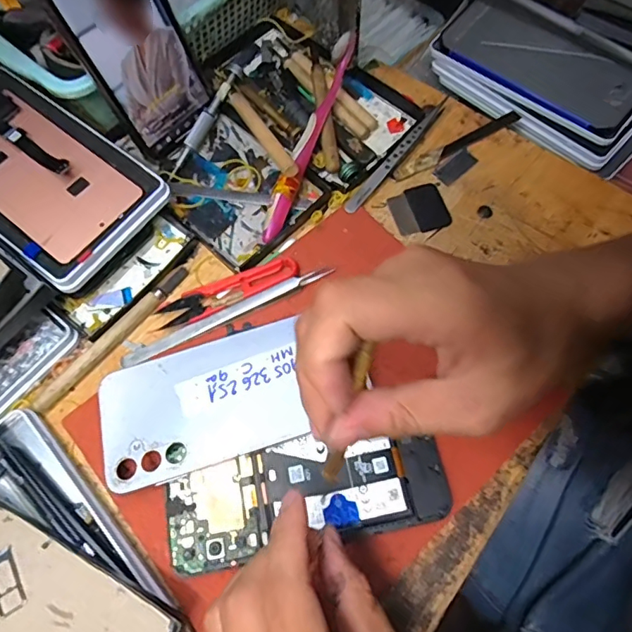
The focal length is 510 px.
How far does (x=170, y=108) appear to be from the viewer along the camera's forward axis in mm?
384

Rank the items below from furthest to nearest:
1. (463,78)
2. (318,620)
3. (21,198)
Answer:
(463,78)
(21,198)
(318,620)

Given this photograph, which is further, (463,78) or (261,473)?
(463,78)

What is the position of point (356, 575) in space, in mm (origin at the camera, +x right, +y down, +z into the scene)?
(19, 119, 242)

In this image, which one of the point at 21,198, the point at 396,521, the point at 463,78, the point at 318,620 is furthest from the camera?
the point at 463,78

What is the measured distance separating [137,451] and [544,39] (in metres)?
0.474

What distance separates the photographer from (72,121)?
0.364m

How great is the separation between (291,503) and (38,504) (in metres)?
0.168

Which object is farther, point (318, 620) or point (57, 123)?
point (57, 123)

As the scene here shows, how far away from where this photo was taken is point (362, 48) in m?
0.578

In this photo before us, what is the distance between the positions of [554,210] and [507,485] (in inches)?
8.10

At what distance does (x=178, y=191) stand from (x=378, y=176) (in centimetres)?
15.6

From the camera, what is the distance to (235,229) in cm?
38.2

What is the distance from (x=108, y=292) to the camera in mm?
367

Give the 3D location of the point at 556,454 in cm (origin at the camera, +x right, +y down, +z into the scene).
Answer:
(21.9, 12.5, 46.9)

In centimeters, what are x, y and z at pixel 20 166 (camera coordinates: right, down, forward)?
(-20.8, -10.5, 35.2)

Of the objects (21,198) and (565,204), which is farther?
(565,204)

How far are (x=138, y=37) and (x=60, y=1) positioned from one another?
5.3 cm

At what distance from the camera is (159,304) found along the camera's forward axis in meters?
0.362

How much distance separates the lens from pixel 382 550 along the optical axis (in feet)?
0.975

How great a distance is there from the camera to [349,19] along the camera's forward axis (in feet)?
1.308

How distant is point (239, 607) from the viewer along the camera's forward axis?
0.214 m

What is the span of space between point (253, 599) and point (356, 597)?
51 mm
